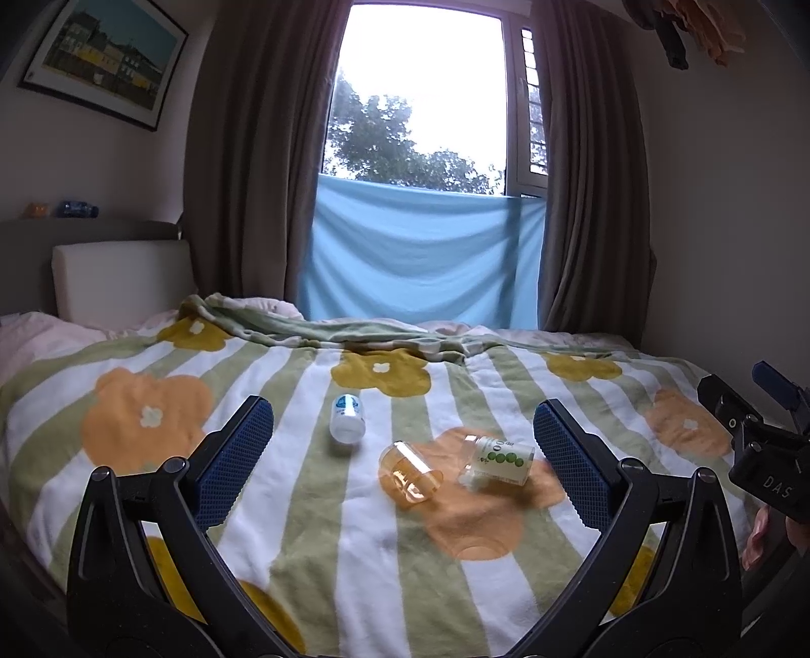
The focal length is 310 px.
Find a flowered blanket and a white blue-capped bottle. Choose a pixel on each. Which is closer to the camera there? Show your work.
Flowered blanket: pixel (304, 547), depth ≈ 26.2 cm
White blue-capped bottle: pixel (347, 418), depth ≈ 47.7 cm
Depths: 26.2 < 47.7
Closer: flowered blanket
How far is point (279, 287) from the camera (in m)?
1.120
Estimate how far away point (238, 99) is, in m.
0.930
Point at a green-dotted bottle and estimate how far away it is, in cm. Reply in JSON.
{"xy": [499, 461], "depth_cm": 38.9}
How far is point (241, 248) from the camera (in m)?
1.046
